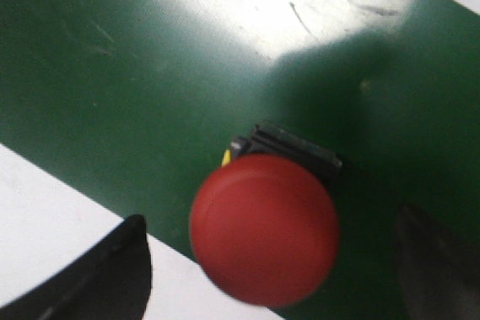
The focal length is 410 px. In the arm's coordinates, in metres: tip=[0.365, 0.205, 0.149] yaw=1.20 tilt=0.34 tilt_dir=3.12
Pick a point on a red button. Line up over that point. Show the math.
Red button: pixel (265, 226)
Where the gripper would land: (275, 242)
Error right in the image ≈ 0.000 m
Error up in the image ≈ 0.009 m
Image right, in the arm's axes = (cos(yaw), sin(yaw)) = (cos(1.20), sin(1.20)) = (0.362, 0.932)
Image up, in the arm's axes = (-sin(yaw), cos(yaw)) = (-0.932, 0.362)
Move = error right × image right + error up × image up = 0.000 × (0.362, 0.932) + 0.009 × (-0.932, 0.362) = (-0.008, 0.003) m
New position = tip + move = (0.365, 0.205) + (-0.008, 0.003) = (0.357, 0.208) m
Distance to move = √((-0.008)² + 0.003²) = 0.009 m
Lined up already (within 0.02 m)? 0.009 < 0.02, so yes
